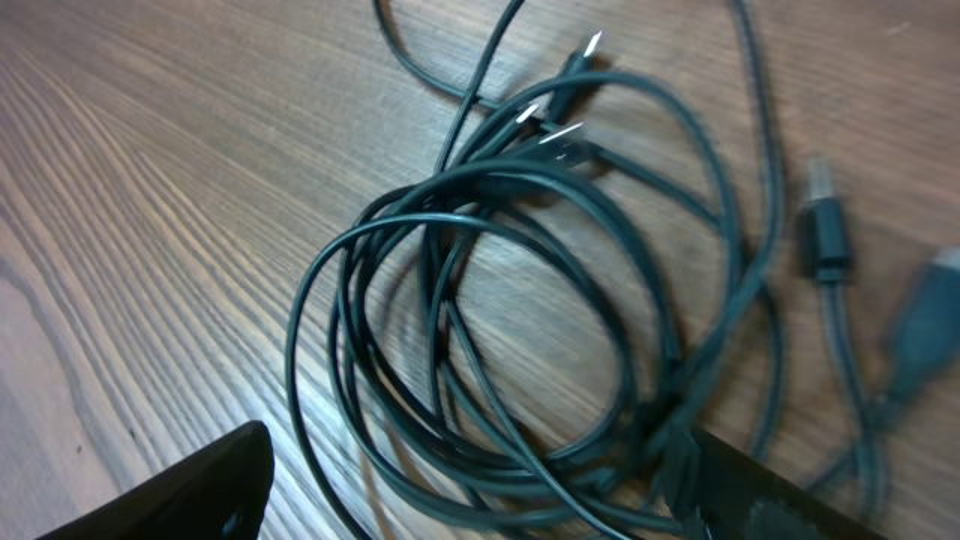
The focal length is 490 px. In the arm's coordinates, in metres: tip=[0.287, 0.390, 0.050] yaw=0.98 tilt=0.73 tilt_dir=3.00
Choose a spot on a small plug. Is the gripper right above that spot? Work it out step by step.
Small plug: pixel (821, 222)
Going straight down, the gripper lands at: (546, 421)
Offset right in the image ≈ 0.076 m
Offset up in the image ≈ 0.052 m
Image right, in the arm's axes = (cos(yaw), sin(yaw)) = (cos(0.98), sin(0.98)) = (0.557, 0.830)
Image up, in the arm's axes = (-sin(yaw), cos(yaw)) = (-0.830, 0.557)
Move = offset right × image right + offset up × image up = 0.076 × (0.557, 0.830) + 0.052 × (-0.830, 0.557) = (-0.001, 0.092) m
Goal = tip + move = (0.287, 0.390) + (-0.001, 0.092) = (0.286, 0.482) m
Distance to move = √((-0.001)² + 0.092²) = 0.092 m
Lined up (within 0.02 m)? 0.092 ≥ 0.02, so no
